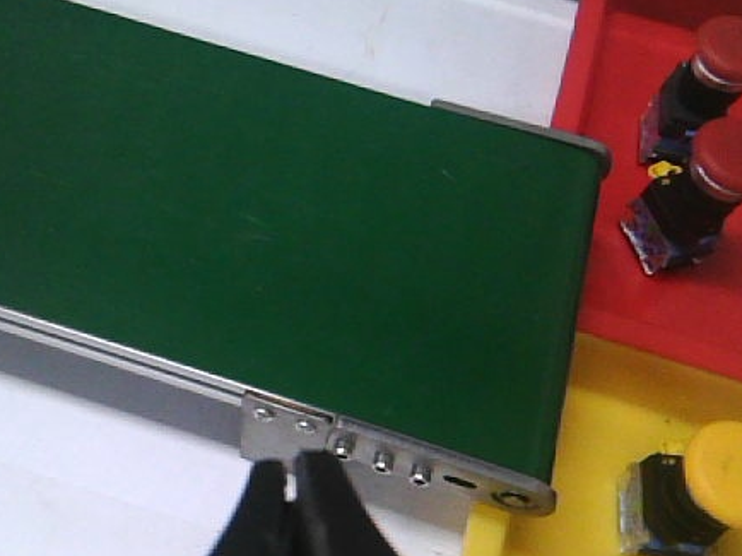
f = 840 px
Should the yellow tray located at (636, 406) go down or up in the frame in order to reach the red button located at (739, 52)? Up.
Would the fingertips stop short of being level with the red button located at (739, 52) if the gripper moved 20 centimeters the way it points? Yes.
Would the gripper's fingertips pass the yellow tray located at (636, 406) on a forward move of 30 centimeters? Yes.
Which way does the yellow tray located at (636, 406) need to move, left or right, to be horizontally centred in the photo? Left.
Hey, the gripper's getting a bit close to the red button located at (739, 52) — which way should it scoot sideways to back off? Left.
